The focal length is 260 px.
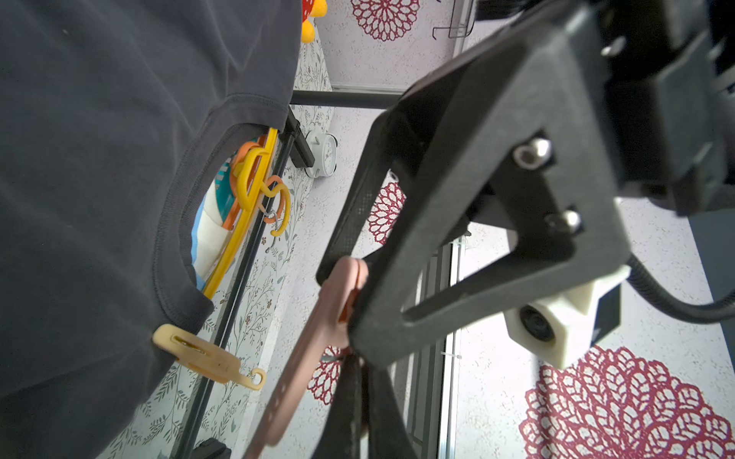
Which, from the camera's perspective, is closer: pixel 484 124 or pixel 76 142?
pixel 484 124

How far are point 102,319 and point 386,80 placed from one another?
2.831 feet

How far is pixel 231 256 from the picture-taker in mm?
245

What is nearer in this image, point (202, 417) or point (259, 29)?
point (259, 29)

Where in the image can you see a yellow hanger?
[235, 240]

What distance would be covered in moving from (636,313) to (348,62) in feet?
3.058

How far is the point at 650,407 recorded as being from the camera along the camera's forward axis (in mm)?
491

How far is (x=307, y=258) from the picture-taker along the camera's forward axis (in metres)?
0.690

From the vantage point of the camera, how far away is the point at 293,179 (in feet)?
2.027

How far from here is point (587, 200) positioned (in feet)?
0.215

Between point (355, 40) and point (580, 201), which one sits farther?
point (355, 40)

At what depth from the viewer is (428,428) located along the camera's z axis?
499mm

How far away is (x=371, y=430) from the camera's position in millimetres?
63

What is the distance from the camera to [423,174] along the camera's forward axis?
2.79 inches

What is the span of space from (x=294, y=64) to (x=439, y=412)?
602 millimetres

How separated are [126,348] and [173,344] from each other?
36 mm

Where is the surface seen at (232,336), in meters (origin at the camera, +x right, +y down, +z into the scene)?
(-0.241, 0.190, 0.469)

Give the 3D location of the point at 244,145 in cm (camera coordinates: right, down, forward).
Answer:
(-12.1, -7.4, 25.9)
